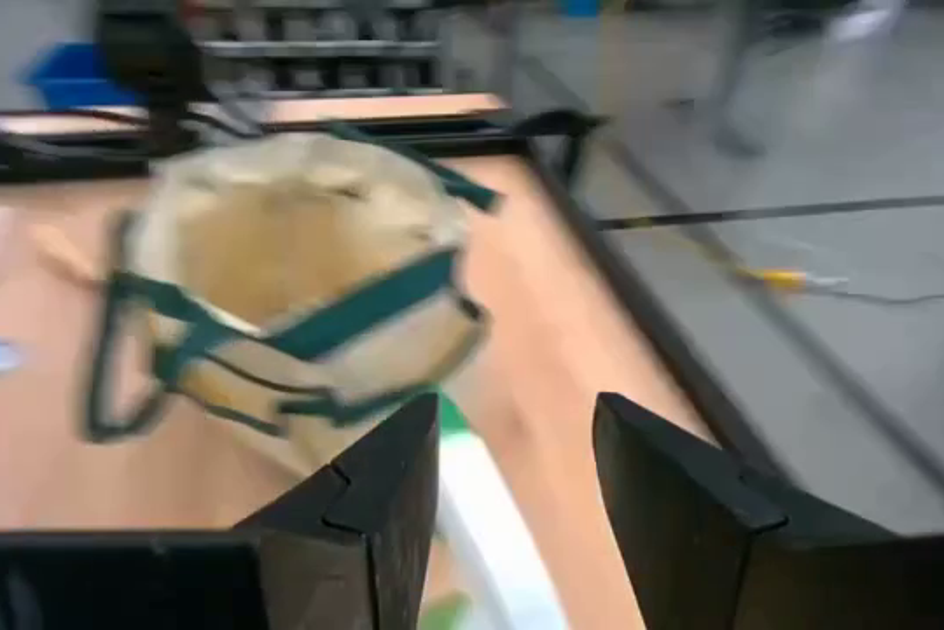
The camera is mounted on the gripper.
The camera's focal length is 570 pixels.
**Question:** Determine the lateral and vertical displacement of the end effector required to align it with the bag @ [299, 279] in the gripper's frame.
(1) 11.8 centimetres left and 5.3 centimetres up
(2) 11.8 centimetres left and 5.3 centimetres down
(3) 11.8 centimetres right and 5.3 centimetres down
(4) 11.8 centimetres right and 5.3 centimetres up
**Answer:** 2

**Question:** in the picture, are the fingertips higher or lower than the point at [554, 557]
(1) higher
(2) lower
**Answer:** 1

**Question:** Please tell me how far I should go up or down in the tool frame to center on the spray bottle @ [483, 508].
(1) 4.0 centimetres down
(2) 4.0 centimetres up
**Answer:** 1

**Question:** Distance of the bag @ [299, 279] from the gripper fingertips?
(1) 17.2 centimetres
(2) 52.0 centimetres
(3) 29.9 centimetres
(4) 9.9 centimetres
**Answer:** 3

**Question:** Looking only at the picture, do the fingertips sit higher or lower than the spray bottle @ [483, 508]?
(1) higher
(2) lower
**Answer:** 1

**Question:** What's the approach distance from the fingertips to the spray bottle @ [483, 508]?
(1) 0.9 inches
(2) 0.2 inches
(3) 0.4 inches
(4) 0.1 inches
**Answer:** 1

